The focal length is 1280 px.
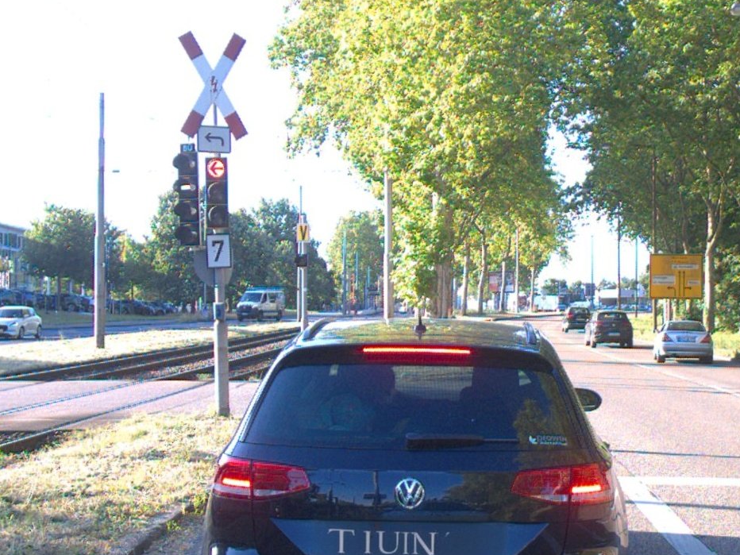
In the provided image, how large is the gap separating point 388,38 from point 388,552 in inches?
1320

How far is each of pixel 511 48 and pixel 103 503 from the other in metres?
28.7

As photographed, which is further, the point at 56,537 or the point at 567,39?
the point at 567,39

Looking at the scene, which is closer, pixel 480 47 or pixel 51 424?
pixel 51 424

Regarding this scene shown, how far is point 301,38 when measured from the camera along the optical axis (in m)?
58.2

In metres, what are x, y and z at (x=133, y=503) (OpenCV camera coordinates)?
(-1.63, 1.49, 9.01)

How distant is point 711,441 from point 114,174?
31.6 m

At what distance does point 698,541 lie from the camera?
8363 millimetres

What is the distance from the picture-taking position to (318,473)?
475cm

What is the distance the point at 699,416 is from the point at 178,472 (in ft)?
32.4

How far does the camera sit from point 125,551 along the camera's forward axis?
762 cm

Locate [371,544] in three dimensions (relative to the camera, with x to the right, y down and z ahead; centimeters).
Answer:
(0, 93, 466)

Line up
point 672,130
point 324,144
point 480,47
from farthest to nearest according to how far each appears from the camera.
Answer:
point 672,130 → point 324,144 → point 480,47

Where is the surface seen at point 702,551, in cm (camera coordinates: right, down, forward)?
(214, 169, 811)

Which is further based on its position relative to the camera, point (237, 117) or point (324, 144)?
point (324, 144)

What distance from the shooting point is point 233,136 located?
51.5ft

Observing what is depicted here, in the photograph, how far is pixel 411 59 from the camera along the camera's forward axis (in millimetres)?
36713

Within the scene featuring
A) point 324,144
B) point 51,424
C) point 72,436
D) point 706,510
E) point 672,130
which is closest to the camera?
point 706,510

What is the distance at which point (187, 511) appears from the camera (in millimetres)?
9014

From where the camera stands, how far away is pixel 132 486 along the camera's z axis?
32.4 feet

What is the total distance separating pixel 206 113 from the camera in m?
15.6

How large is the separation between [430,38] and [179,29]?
1984cm

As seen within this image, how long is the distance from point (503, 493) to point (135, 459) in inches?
297
